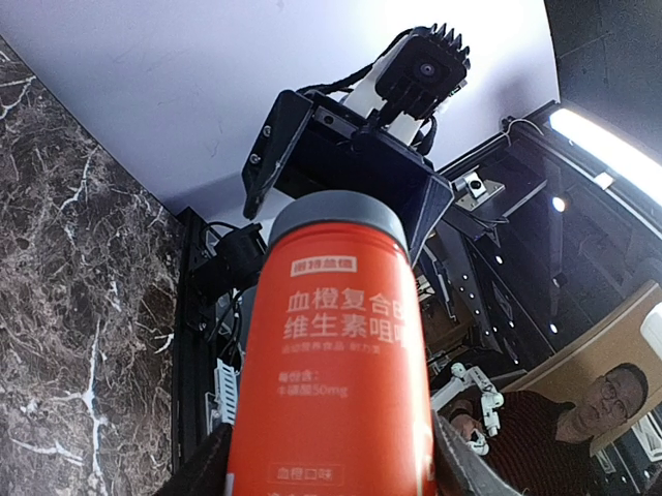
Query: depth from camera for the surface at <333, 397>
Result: 2.7 inches
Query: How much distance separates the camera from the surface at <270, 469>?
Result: 2.4 inches
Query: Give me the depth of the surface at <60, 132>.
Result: 16.7 inches
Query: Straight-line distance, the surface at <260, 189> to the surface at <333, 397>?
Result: 4.4 inches
